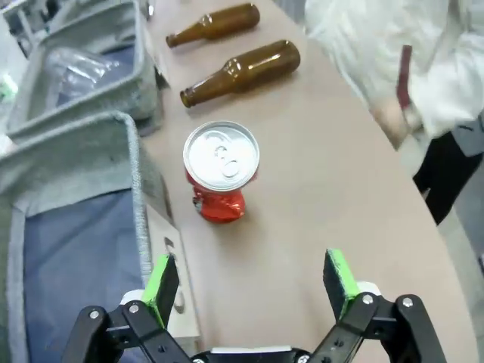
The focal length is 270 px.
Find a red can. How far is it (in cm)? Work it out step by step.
Pixel: (221, 151)
Endpoints: (186, 172), (255, 172)
Size in the image = 255 − 186 = 69 px
Real size ≈ 4.7 cm
Distance from the camera = focal length × real size / size in the image = 270 × 4.7 / 69 = 18.4 cm
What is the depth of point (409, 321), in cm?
7.7
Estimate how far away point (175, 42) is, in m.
0.438
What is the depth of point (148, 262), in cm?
17.5
